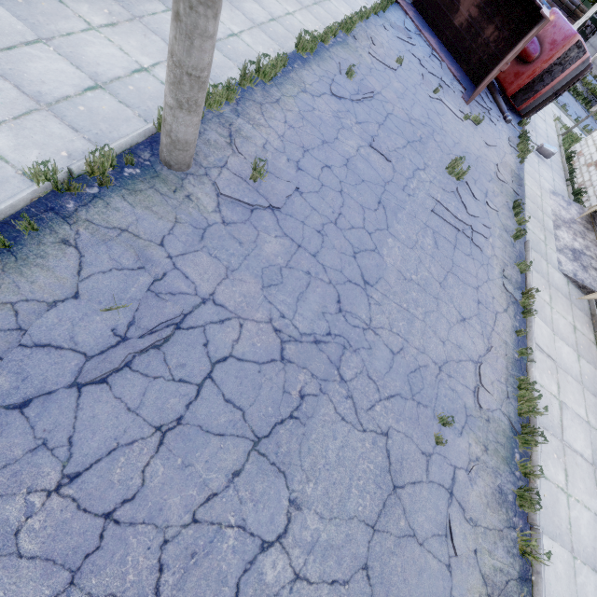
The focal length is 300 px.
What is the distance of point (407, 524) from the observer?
410 centimetres

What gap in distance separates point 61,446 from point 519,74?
20.2m

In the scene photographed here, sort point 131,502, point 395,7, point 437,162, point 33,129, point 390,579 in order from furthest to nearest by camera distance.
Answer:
point 395,7 > point 437,162 > point 33,129 > point 390,579 > point 131,502

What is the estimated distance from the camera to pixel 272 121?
20.8 feet

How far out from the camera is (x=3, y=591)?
2.39m

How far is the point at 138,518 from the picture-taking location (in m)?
2.92

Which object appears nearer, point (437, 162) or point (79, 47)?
point (79, 47)

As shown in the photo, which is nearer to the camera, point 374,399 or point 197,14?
point 197,14

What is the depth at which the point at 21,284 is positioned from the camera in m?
3.26

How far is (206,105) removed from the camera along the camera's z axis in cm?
549

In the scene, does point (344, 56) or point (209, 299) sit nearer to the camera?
point (209, 299)

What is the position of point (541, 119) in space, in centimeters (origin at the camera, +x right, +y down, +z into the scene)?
(1440, -1058, 1769)

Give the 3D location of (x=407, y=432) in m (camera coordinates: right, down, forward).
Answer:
(1.71, 2.11, 4.70)

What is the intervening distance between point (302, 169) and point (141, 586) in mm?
6485

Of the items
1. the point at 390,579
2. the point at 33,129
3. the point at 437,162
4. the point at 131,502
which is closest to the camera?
the point at 131,502

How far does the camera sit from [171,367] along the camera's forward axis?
358 cm

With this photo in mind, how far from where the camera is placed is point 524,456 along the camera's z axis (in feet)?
18.6

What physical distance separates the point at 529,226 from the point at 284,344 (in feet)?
34.7

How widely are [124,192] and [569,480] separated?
954cm

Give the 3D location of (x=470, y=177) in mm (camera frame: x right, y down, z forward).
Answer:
(5612, -3939, 9734)

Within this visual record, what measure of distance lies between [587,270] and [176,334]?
1338 centimetres

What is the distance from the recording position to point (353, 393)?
4.55 meters

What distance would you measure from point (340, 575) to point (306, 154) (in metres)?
6.97
